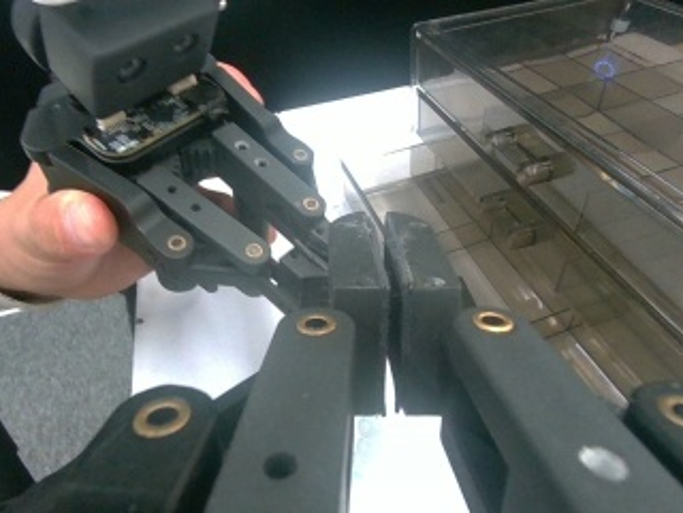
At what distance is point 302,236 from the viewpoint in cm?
16.1

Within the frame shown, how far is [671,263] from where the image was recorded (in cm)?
13.5

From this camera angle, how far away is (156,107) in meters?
0.16

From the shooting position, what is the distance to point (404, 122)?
1.265 feet

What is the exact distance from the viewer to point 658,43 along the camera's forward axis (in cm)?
25.8

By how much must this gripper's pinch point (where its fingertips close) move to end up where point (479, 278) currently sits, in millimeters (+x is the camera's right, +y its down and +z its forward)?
(65, 6, 139)

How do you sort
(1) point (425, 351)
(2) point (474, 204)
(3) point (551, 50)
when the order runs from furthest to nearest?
(3) point (551, 50)
(2) point (474, 204)
(1) point (425, 351)

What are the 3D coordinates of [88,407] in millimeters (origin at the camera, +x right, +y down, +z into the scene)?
(-526, 314, 962)

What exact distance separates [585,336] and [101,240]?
19.9 cm

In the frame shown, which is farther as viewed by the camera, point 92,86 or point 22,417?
point 22,417

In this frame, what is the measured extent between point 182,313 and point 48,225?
121mm

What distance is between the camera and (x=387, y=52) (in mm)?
511

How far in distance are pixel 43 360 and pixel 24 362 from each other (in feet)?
0.15

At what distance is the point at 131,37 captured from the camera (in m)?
0.13

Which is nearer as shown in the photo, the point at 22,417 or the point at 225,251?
the point at 225,251

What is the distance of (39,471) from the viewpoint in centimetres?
87.4

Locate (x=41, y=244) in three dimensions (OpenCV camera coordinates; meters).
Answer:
(-0.102, -0.004, 0.157)

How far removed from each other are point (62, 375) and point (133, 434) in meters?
1.16

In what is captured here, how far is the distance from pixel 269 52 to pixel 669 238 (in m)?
0.45

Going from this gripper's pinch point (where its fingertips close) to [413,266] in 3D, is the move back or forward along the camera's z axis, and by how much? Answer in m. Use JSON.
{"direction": "back", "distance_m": 0.028}

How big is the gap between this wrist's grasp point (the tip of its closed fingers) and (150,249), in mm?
71

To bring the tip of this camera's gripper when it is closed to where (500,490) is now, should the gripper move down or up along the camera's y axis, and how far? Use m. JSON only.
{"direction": "down", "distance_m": 0.025}

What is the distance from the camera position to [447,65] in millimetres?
234

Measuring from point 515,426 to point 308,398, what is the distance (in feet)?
0.08

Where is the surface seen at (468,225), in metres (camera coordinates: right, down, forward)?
(0.077, -0.019, 0.282)

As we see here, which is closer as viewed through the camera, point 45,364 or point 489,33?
point 489,33

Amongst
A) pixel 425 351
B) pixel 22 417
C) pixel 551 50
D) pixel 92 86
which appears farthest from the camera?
pixel 22 417
